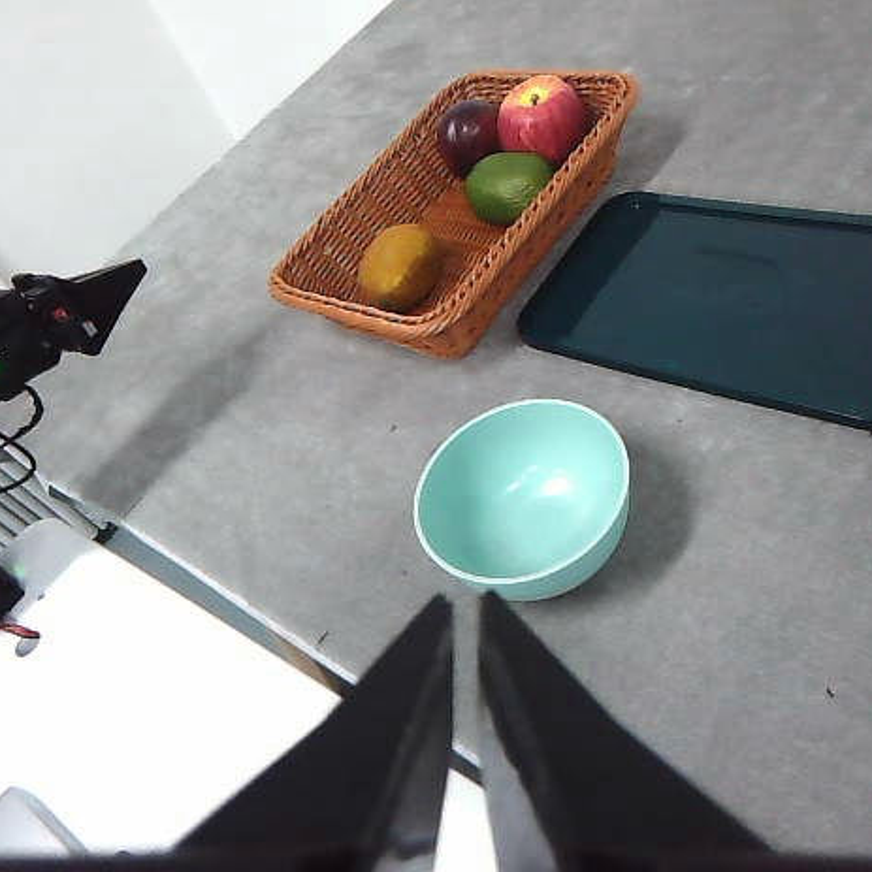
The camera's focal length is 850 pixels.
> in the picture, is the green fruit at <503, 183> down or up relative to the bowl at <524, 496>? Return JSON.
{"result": "up"}
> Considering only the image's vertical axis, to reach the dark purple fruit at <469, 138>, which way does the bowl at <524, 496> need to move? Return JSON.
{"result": "up"}
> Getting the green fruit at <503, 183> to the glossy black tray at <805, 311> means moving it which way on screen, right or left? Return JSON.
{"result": "right"}
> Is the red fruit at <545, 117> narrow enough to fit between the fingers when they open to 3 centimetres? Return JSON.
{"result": false}
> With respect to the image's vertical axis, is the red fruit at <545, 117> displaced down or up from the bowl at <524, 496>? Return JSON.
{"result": "up"}
